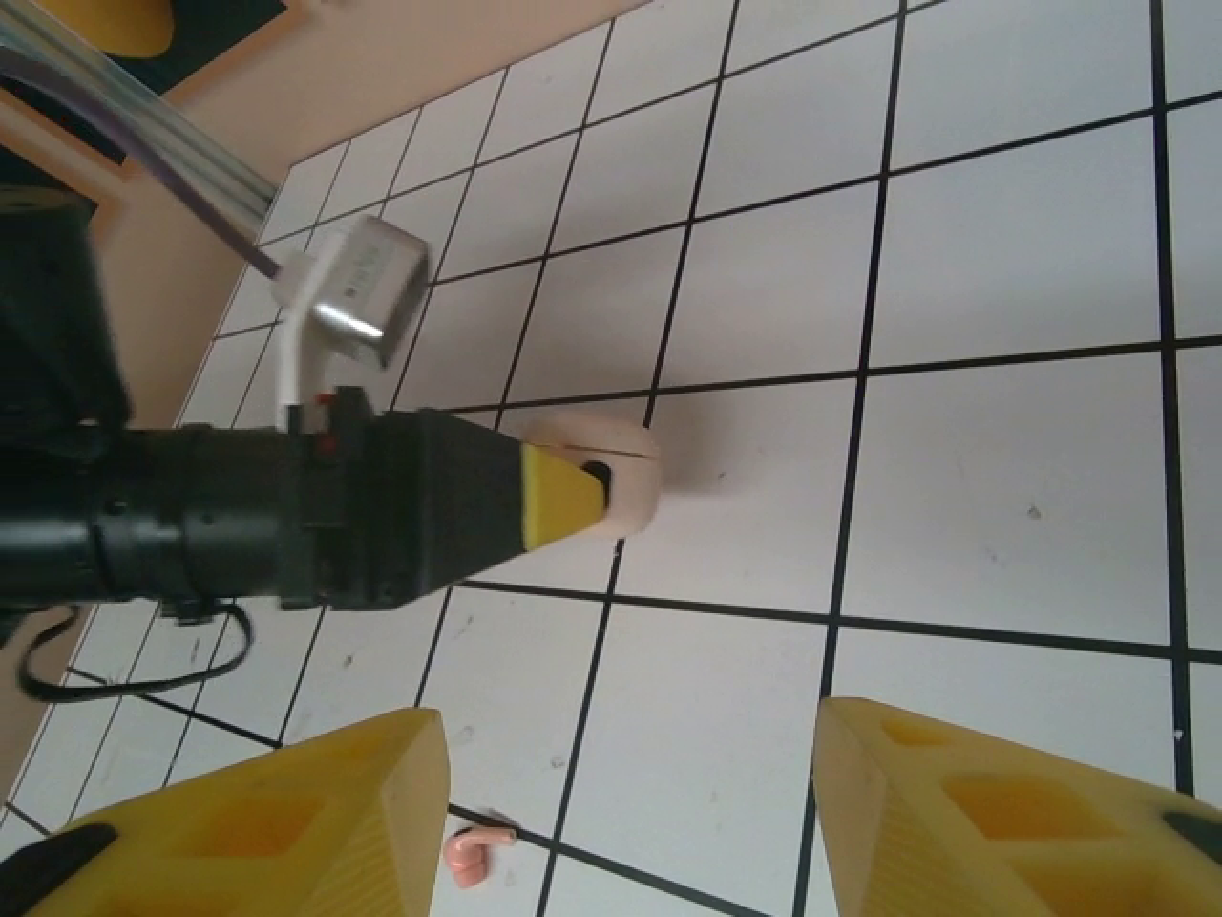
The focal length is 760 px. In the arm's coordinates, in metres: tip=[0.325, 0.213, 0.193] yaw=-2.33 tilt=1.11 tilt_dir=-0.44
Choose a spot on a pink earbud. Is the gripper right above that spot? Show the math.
Pink earbud: pixel (464, 851)
Where the gripper would land: (958, 847)
Error right in the image: about -0.189 m
Error up in the image: about 0.008 m
Image right, in the arm's axes = (cos(yaw), sin(yaw)) = (cos(-2.33), sin(-2.33)) = (-0.688, -0.725)
Image up, in the arm's axes = (-sin(yaw), cos(yaw)) = (0.725, -0.688)
Move = error right * image right + error up * image up = -0.189 * (-0.688, -0.725) + 0.008 * (0.725, -0.688) = (0.136, 0.132) m
New position = tip + move = (0.325, 0.213) + (0.136, 0.132) = (0.461, 0.345) m
Length of the move = sqrt(0.136^2 + 0.132^2) = 0.190 m
Lined up (within 0.02 m)? 0.190 >= 0.02, so no
